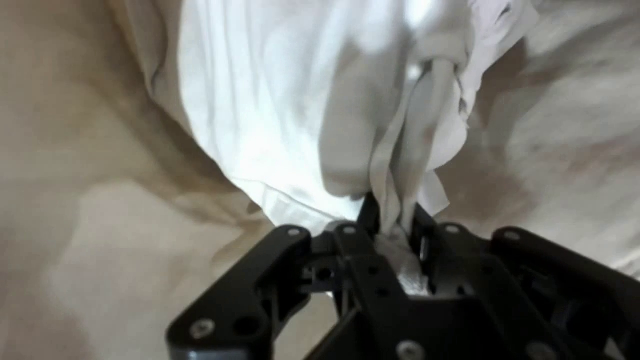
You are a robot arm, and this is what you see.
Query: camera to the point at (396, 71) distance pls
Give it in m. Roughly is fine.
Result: 0.15 meters
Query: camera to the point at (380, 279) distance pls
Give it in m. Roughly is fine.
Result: 0.09 meters
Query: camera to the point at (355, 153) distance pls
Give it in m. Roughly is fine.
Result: 0.16 meters
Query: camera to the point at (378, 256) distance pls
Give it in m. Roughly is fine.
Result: 0.11 meters
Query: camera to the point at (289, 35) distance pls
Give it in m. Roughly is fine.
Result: 0.16 meters
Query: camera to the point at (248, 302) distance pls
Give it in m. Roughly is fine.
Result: 0.09 meters
